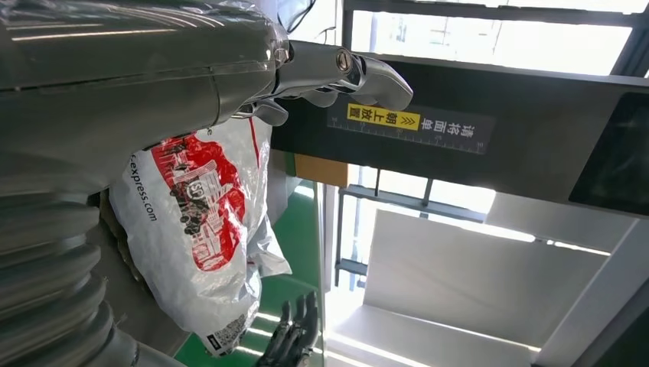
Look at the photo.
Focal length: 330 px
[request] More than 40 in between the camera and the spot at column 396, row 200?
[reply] Yes.
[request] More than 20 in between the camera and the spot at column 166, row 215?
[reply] No.
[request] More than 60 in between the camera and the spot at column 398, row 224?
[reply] Yes.
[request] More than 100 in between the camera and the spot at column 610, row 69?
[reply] No.
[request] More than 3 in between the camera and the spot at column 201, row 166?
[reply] Yes.
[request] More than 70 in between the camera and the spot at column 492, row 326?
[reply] Yes.
